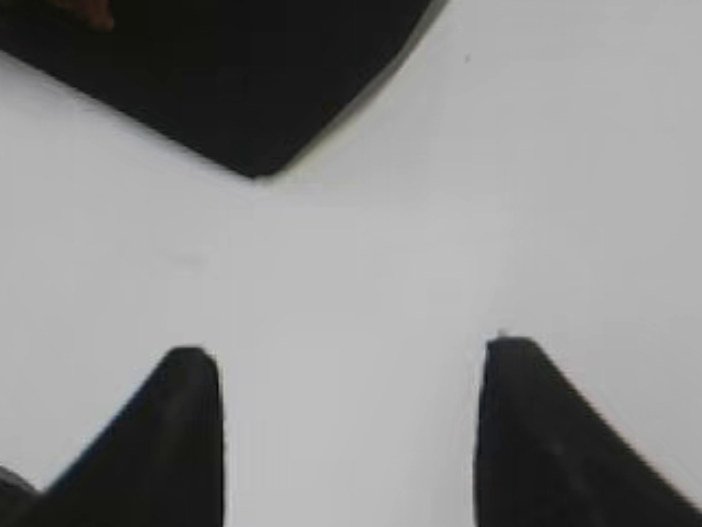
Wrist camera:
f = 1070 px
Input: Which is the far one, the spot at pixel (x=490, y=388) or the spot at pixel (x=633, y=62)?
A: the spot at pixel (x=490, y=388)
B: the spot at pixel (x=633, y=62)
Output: B
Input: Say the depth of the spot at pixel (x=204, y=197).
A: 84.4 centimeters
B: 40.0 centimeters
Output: B
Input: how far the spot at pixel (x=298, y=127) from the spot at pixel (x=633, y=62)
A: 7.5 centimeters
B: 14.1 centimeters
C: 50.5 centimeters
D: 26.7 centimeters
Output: B
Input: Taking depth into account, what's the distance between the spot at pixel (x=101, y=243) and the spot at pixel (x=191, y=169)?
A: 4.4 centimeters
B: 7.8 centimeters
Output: A
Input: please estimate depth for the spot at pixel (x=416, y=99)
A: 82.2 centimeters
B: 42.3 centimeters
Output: B
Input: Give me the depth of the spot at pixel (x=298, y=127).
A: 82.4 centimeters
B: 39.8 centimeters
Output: B
